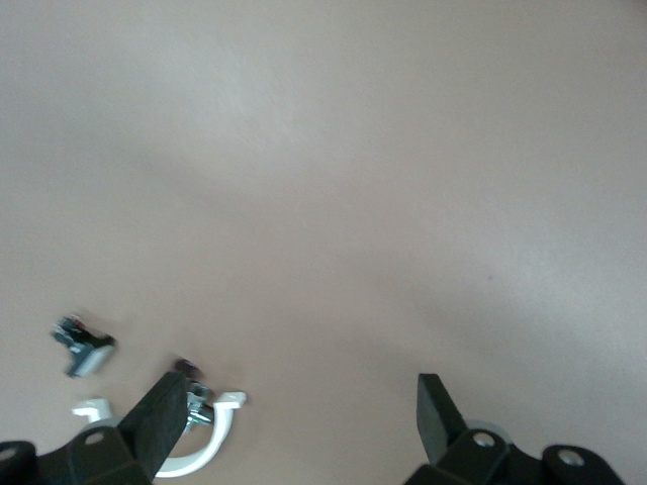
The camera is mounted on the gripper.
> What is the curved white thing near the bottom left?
It is a white, open, C-shaped piece, partly hidden behind a black gripper finger.
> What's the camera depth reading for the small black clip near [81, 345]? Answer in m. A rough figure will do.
0.44 meters.
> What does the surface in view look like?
It is a plain, smooth, pale beige-grey surface.
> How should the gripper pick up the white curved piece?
Grip it gently by its curved rim.
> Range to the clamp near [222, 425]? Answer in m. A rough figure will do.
0.44 meters.
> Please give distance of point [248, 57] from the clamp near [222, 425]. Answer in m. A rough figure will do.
0.40 meters.
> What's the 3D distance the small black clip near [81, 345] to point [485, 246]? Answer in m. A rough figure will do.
0.46 meters.
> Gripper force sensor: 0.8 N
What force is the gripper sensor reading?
The gripper force sensor reads 0.8 N.
